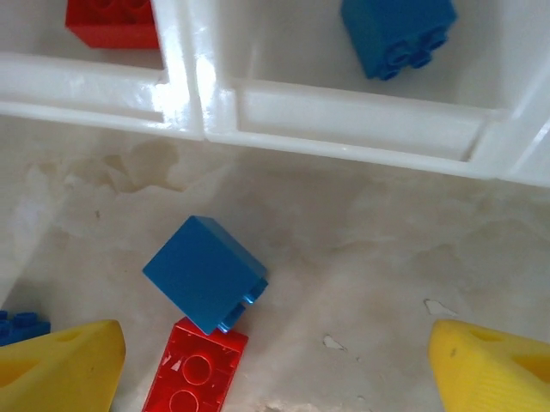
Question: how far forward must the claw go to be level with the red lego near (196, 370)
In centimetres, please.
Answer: I'd say 3.2 cm.

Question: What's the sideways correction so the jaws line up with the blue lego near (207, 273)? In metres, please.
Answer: From here, 0.028 m left.

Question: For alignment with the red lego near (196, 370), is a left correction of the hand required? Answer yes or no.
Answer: yes

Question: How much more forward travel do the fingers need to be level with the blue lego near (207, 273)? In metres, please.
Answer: 0.043 m or so.

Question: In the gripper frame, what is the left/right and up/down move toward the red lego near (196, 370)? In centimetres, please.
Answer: Move the gripper 3.4 cm left and 5.3 cm down.

